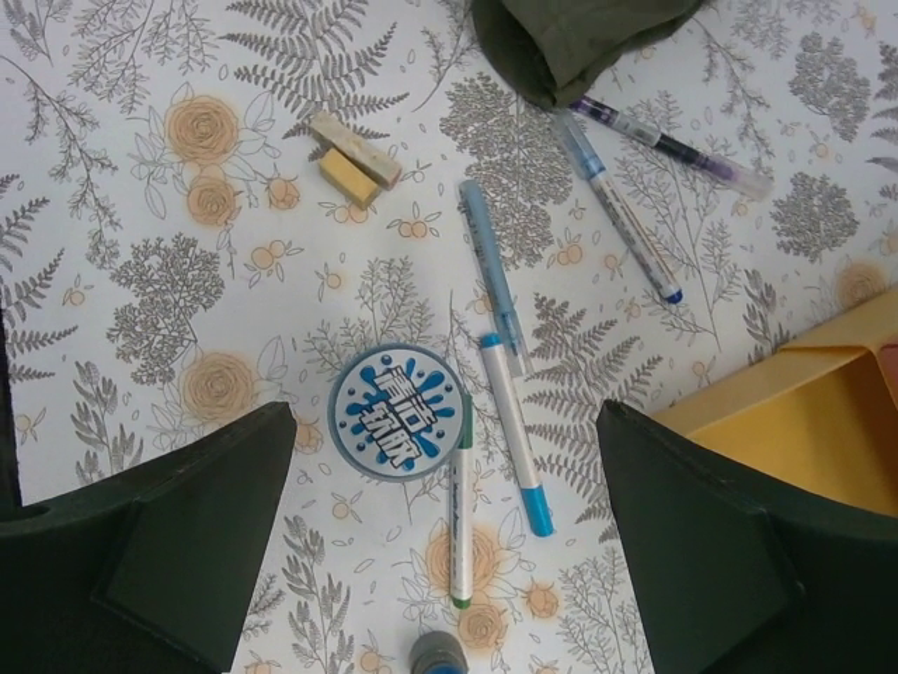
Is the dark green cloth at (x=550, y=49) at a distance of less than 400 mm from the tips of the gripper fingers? yes
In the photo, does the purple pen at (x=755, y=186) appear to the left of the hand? no
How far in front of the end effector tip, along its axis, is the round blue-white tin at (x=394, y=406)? 59 mm
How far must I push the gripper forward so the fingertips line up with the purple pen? 218 mm
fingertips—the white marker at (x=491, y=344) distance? 173 mm
